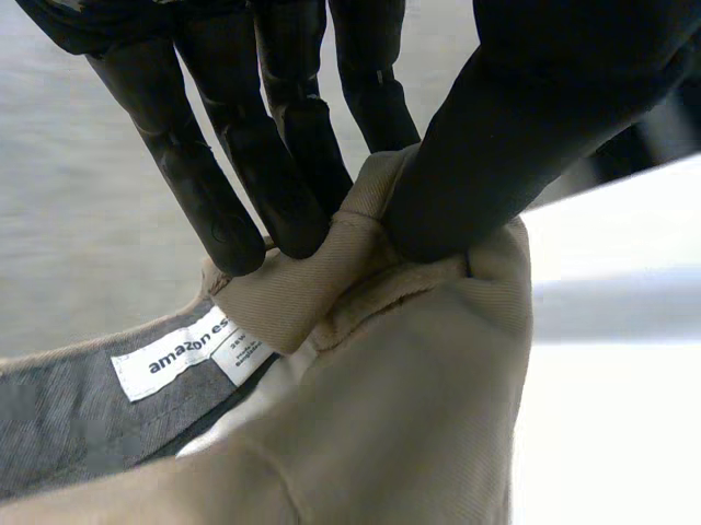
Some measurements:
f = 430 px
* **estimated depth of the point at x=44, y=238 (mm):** 555
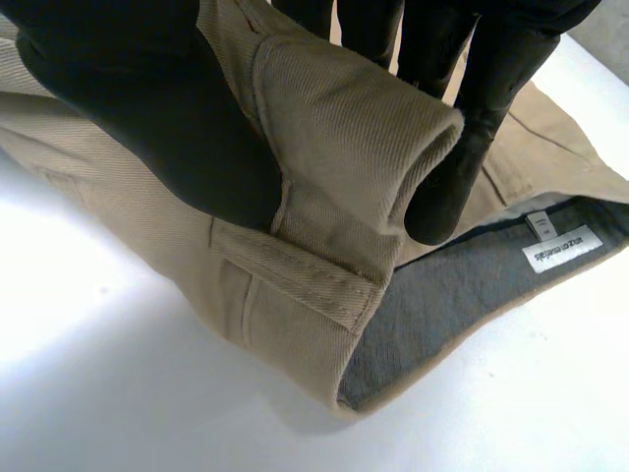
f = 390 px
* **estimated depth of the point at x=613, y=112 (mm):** 477
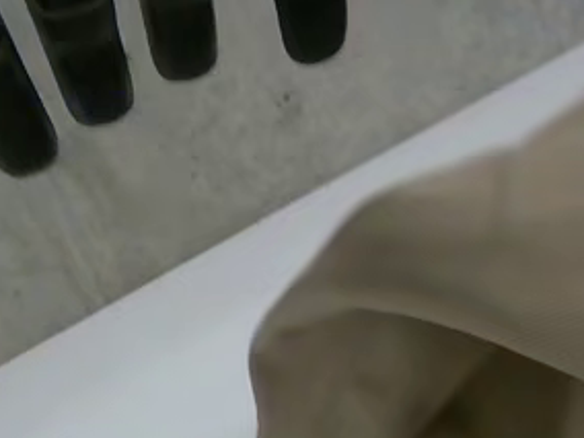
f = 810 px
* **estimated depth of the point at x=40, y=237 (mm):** 565
